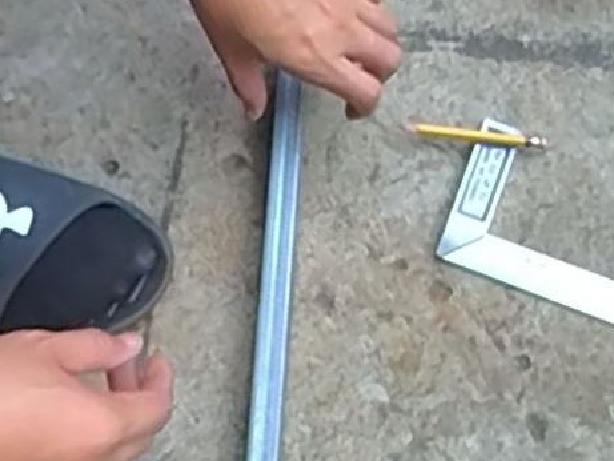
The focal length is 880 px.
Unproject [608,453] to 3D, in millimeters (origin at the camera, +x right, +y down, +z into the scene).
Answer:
(189, 139, 550)

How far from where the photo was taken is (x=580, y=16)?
0.609 metres

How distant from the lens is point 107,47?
0.641 metres

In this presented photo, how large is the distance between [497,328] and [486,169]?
0.106 m

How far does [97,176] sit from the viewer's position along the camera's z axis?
622 mm

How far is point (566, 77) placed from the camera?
603 mm

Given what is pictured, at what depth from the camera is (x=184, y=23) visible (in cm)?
64.0

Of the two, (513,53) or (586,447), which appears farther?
(513,53)

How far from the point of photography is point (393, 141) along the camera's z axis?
0.606m

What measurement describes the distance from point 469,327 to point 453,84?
0.555ft

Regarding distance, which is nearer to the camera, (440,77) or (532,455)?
(532,455)

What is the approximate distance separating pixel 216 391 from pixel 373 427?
0.339 ft

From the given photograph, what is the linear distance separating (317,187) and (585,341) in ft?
0.671

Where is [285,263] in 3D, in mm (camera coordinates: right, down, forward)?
(-12, 20, 577)

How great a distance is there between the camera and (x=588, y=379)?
0.561 metres

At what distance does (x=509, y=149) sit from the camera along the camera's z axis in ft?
1.923

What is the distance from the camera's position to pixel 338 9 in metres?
0.513

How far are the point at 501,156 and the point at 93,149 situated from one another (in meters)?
0.281

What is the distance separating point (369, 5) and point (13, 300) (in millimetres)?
283

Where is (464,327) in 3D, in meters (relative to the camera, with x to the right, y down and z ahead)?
(0.104, 0.063, 0.577)
